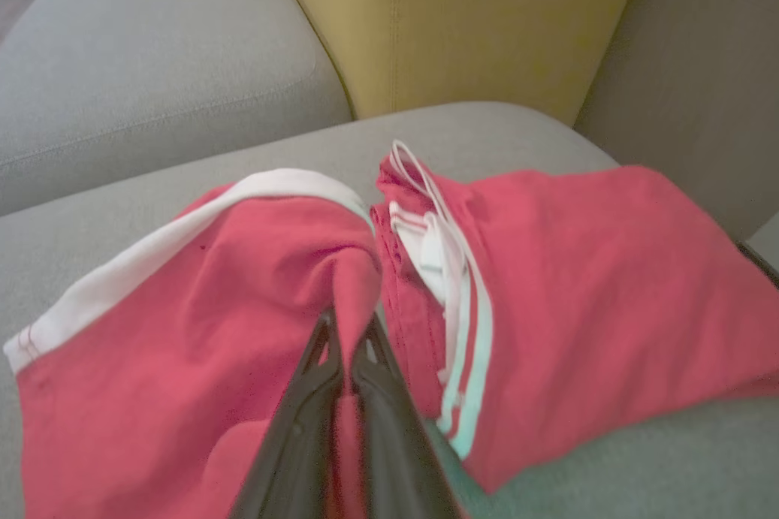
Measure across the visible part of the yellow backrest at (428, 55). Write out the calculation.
Real size ≈ 33.8 cm
Endpoints: (330, 55), (602, 55)
Size in pixels = 602 - 330 = 272 px
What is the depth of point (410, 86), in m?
0.424
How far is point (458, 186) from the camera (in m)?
0.199
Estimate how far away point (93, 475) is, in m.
0.124
